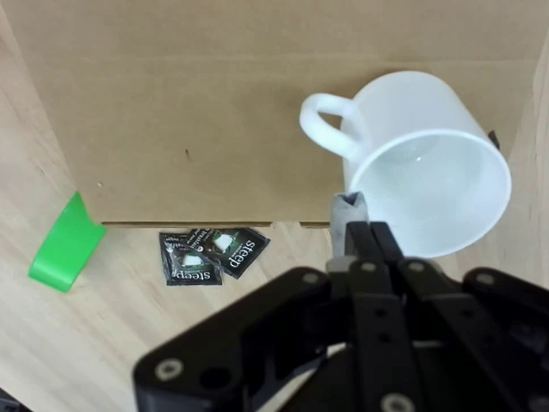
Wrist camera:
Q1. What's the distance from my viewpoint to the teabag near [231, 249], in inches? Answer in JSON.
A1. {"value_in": 18.0}

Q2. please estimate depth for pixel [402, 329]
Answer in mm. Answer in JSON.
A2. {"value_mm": 91}

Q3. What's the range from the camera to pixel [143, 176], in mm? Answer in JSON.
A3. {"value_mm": 318}

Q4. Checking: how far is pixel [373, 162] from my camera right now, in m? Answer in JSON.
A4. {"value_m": 0.257}

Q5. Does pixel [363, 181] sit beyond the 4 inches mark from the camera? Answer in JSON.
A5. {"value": true}

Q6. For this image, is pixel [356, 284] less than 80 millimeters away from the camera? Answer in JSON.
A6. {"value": false}

